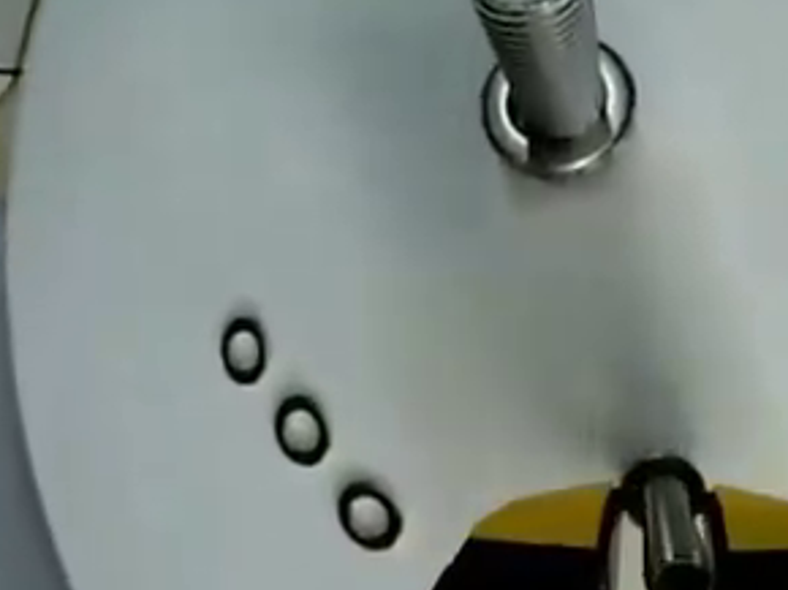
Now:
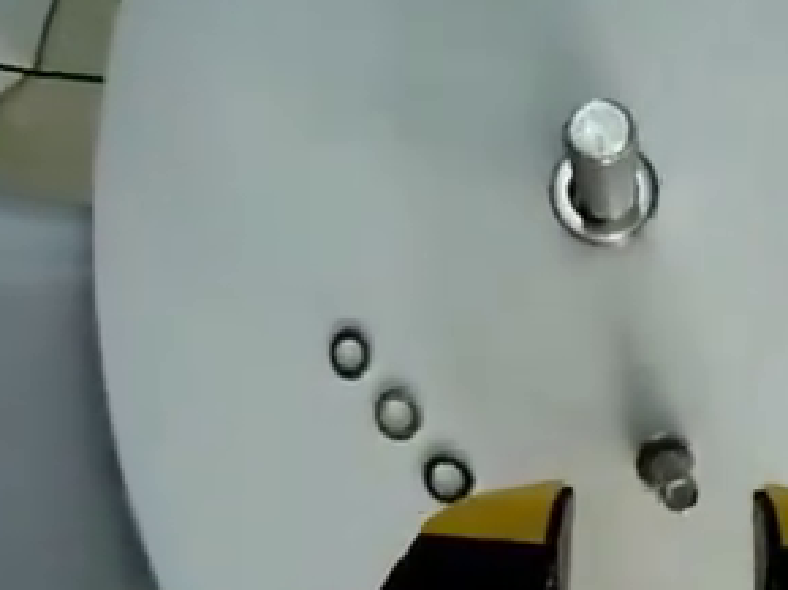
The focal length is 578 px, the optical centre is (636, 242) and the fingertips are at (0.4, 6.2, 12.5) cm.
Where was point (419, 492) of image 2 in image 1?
[335, 533]
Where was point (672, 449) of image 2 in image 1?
[651, 442]
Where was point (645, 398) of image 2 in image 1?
[615, 377]
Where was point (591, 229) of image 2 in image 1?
[543, 156]
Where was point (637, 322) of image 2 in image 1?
[608, 276]
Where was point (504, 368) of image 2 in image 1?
[432, 359]
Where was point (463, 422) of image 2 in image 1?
[384, 439]
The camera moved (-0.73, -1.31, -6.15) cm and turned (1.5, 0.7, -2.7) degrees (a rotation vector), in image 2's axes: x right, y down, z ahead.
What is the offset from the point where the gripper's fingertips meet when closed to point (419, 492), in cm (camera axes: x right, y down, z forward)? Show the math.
In image 1: (335, 533)
Lens distortion: too large to triangulate
Depth by eye ≈ 18.5 cm
Right of the camera ≈ -7.9 cm
Down from the camera ≈ 9.1 cm
Offset = (right, down, depth) − fingertips = (-7.9, 9.1, 18.5) − (0.4, 6.2, 12.5) = (-8.3, 2.9, 6.0) cm
Between the fingers? no
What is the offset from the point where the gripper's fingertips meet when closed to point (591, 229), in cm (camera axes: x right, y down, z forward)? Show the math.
In image 1: (543, 156)
Lens distortion: small
With the camera's turn undone = (543, 156) rotated by (-1.5, -0.7, 2.7) degrees = (540, 167)
Shift in y = 167 − 229 = -62 px
Pixels from centre = 167 − 242 = -75 px
Depth = (focal length × move down − pixels from centre × move ahead) ÷ shift = (578 × (-1.31) − (-75) × (-6.15)) ÷ (-62) = (-757.18 − 461.25) ÷ (-62) = -1218.43 ÷ (-62) = 19.7 cm
Right of the camera = (x − centre x) × depth ÷ focal length = (591 − 636) × 19.7 ÷ 578 = -1.5 cm
Down from the camera = (y − centre y) × depth ÷ focal length = (229 − 242) × 19.7 ÷ 578 = -0.4 cm
Offset = (right, down, depth) − fingertips = (-1.5, -0.4, 19.7) − (0.4, 6.2, 12.5) = (-1.9, -6.6, 7.2) cm
Between the fingers? no
